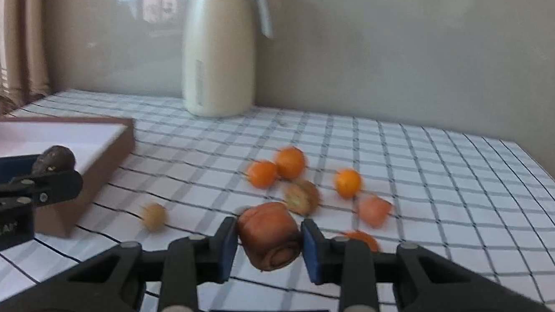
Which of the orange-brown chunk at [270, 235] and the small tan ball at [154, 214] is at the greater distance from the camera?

The small tan ball, by depth.

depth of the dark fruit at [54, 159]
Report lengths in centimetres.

The depth is 16.9 centimetres.

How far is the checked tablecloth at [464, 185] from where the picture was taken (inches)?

Depth: 14.5 inches.

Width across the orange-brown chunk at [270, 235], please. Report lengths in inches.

1.0 inches, roughly.

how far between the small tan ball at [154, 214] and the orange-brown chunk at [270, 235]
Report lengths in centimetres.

I'd say 17.6 centimetres.

